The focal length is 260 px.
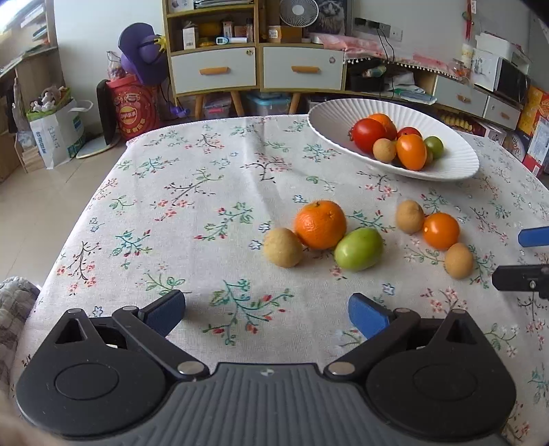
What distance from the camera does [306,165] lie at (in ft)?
0.869

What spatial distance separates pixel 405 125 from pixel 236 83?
90.1 cm

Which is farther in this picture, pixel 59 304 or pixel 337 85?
pixel 337 85

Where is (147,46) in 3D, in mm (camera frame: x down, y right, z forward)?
(-840, -532, 812)

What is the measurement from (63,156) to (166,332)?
4.870ft

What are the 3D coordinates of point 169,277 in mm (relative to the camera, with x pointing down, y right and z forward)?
(30, -68, 168)

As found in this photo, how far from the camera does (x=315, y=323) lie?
0.144 m

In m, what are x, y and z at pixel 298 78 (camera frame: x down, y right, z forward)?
(-0.689, 0.138, 0.974)

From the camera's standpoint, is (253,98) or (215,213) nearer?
(215,213)

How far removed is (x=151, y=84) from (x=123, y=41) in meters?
0.274

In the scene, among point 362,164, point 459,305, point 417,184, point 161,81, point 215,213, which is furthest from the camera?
point 161,81

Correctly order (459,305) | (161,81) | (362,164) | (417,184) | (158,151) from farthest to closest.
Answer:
(161,81), (158,151), (362,164), (417,184), (459,305)

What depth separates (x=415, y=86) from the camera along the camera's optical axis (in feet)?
3.286

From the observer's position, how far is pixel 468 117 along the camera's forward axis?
3.726 ft

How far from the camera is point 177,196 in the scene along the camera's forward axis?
0.762 feet

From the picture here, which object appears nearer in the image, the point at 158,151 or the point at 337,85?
the point at 158,151

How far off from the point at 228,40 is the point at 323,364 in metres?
1.177

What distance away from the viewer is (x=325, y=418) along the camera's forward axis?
0.133 feet

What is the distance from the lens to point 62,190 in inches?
34.14

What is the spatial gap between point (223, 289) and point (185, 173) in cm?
15.3

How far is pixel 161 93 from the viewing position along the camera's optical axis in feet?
3.599

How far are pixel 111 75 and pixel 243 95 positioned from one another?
2.286 feet

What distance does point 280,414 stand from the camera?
0.042 meters
